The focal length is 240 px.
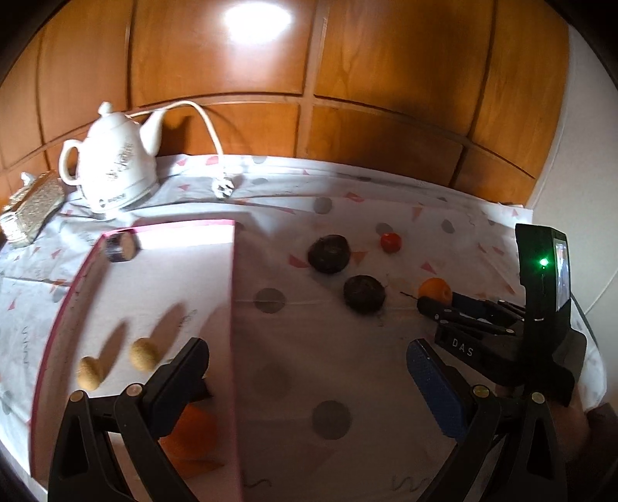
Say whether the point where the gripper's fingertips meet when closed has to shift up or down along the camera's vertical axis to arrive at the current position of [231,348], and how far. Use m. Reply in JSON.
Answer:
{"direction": "down", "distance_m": 0.027}

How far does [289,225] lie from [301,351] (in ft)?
0.562

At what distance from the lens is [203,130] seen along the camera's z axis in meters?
0.383

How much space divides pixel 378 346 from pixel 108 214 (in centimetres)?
43.9

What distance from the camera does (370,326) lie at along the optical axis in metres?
0.213

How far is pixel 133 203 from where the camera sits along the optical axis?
309 millimetres

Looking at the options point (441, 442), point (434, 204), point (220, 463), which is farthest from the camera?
point (434, 204)

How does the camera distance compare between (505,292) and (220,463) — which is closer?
(220,463)

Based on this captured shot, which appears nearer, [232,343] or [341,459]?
[341,459]

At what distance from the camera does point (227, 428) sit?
0.129 m

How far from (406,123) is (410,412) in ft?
1.647

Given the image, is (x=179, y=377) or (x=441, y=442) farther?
(x=441, y=442)

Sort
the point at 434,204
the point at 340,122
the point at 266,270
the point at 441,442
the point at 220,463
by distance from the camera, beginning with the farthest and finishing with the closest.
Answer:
the point at 434,204 → the point at 340,122 → the point at 266,270 → the point at 441,442 → the point at 220,463

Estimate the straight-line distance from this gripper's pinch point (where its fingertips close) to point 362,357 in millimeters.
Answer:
85

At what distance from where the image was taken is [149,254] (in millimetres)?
237

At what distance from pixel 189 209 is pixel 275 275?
0.165 metres

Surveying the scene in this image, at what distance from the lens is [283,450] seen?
4.95 inches

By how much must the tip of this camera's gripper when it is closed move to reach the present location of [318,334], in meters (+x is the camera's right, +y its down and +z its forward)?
(0.010, 0.022, 0.068)

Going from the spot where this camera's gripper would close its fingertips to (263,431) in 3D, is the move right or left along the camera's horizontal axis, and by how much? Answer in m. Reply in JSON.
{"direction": "left", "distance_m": 0.030}

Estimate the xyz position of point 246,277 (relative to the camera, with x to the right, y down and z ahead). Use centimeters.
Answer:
(-6.1, 0.8, 23.3)

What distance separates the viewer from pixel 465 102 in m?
0.341

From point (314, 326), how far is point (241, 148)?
39.1 centimetres

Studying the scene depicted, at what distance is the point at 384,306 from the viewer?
0.235 metres

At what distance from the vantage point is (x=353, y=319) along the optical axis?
0.216 meters

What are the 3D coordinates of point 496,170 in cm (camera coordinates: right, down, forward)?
(52.1, -27.2, 45.1)

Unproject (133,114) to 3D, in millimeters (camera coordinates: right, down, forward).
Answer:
(-365, -327, 317)
